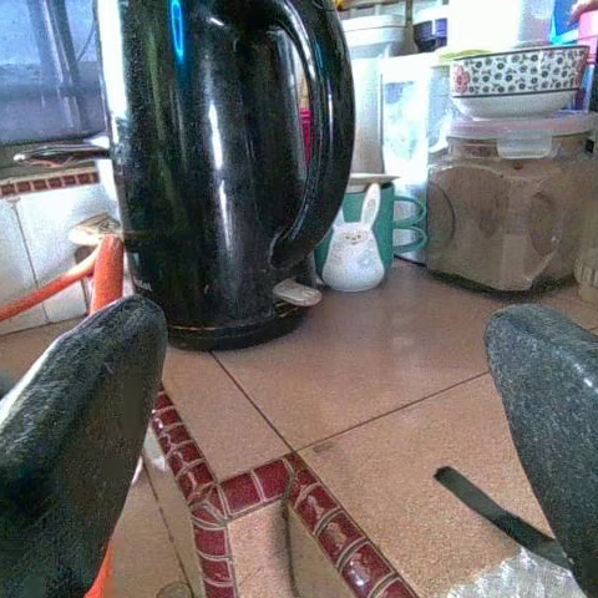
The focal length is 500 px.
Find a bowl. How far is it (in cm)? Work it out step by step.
Location: (530, 81)
Endpoints: (517, 50), (521, 116)
Size in pixels = √((521 - 517)² + (116 - 50)²) = 66 px
True size ≈ 4.8 cm
Distance from the camera = focal length × true size / size in pixels = 500 × 4.8 / 66 = 36.4 cm
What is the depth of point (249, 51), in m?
0.324
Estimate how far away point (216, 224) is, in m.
0.352
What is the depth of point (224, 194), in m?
0.346
